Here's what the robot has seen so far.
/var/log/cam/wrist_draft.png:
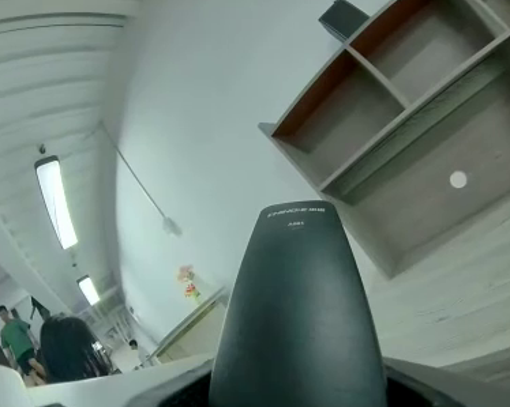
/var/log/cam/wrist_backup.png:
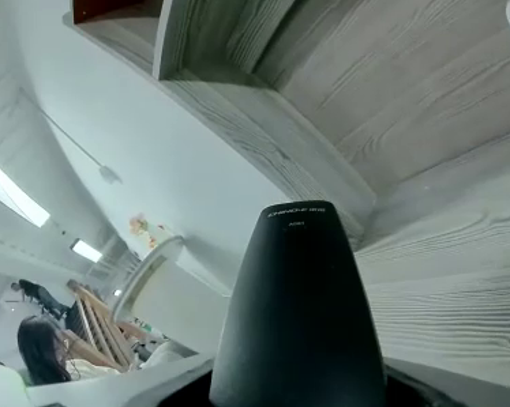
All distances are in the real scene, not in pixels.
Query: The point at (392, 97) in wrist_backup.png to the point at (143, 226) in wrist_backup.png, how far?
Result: About 1.282 m apart.
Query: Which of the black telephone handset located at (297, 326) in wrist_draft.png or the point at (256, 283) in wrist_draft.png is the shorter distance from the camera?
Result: The black telephone handset located at (297, 326) in wrist_draft.png is the nearer one.
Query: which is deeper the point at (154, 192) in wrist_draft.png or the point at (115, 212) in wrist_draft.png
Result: The point at (115, 212) in wrist_draft.png, by depth.
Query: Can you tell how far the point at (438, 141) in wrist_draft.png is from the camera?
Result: Approximately 0.438 m.
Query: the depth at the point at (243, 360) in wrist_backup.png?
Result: The depth is 0.064 m.
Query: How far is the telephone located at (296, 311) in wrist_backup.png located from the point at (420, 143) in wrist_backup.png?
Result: 0.290 m
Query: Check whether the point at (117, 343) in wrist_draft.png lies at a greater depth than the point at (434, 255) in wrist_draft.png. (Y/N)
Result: Y
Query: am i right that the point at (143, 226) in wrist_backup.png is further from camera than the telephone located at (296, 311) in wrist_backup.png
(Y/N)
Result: Y
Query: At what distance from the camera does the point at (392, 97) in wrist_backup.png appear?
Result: Its depth is about 0.222 m.
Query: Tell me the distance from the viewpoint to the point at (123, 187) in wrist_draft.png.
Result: That's 1.837 m.
